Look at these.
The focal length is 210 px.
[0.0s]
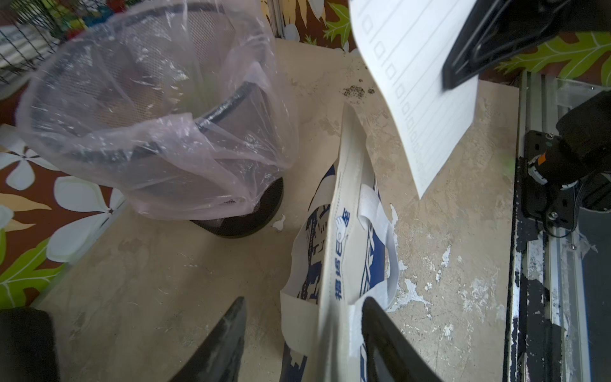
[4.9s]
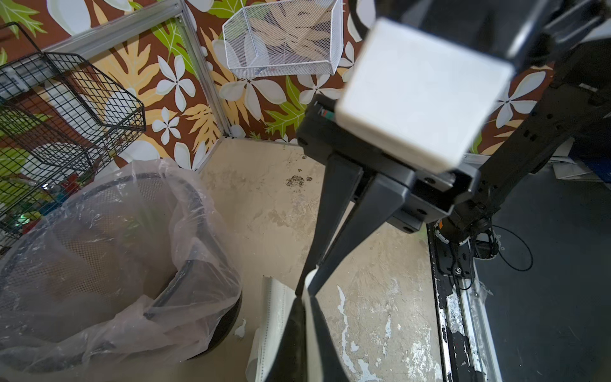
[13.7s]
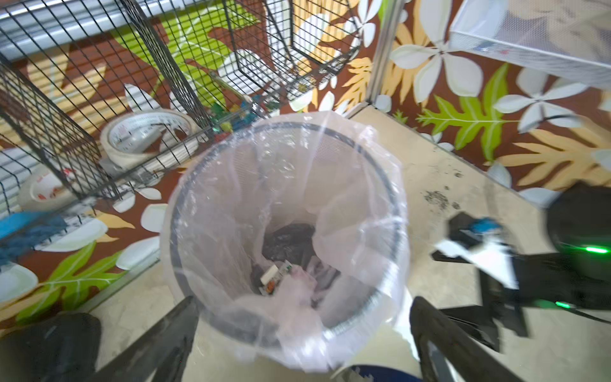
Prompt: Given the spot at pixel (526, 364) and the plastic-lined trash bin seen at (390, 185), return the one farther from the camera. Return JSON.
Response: {"answer": "spot at pixel (526, 364)"}

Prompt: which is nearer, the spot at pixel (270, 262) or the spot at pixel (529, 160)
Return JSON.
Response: {"answer": "spot at pixel (270, 262)"}

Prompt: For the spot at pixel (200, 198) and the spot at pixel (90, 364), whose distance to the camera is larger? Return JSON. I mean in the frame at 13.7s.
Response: {"answer": "spot at pixel (90, 364)"}

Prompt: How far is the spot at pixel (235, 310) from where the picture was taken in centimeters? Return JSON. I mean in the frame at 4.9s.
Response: {"answer_cm": 44.4}

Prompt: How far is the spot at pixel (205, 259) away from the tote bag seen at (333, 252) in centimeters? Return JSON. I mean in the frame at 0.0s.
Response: {"answer_cm": 35.2}

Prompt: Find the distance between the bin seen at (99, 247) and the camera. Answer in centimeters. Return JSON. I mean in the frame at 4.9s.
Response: {"answer_cm": 34.7}

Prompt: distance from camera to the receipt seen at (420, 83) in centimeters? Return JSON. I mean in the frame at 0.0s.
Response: {"answer_cm": 10.2}

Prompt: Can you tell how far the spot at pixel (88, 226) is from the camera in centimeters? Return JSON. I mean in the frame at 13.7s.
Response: {"answer_cm": 35.9}

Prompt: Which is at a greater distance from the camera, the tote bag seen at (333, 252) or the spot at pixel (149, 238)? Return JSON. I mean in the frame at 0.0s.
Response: {"answer": "spot at pixel (149, 238)"}

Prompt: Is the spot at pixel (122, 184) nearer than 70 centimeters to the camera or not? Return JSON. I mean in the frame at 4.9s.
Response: {"answer": true}

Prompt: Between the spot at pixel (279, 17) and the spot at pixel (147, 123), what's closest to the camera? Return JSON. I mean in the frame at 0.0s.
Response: {"answer": "spot at pixel (147, 123)"}

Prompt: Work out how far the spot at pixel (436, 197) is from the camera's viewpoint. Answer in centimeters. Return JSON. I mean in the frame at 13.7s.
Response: {"answer_cm": 53.7}

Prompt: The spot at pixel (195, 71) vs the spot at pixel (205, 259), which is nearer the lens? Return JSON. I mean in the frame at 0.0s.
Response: {"answer": "spot at pixel (195, 71)"}

